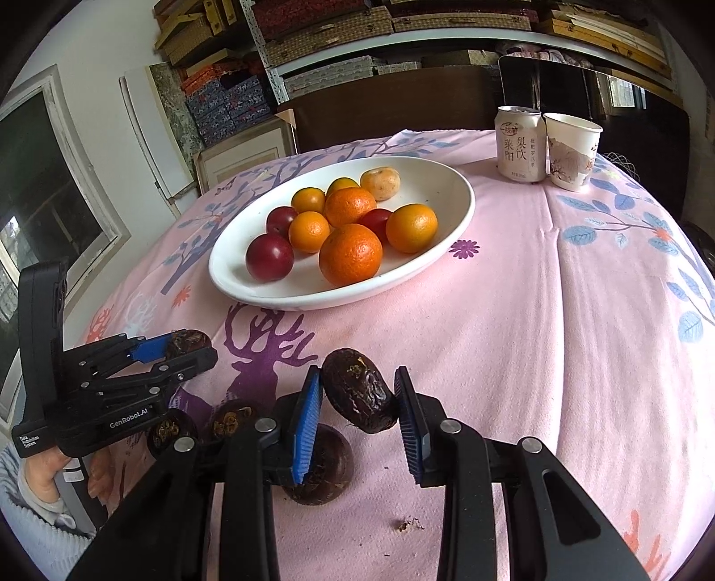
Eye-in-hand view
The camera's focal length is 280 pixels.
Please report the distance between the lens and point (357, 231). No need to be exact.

The distance from the camera to point (357, 231) is 17 cm.

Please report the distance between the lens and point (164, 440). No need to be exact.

The distance from the camera to point (164, 440) is 13 cm.

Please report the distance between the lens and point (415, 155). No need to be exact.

The distance from the camera to point (415, 155) is 37 cm.

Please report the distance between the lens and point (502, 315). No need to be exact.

The distance from the camera to point (502, 315) is 16 cm.

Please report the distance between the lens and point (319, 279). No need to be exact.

The distance from the camera to point (319, 279) is 22 cm.

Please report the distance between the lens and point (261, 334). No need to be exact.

The distance from the camera to point (261, 334) is 20 cm.

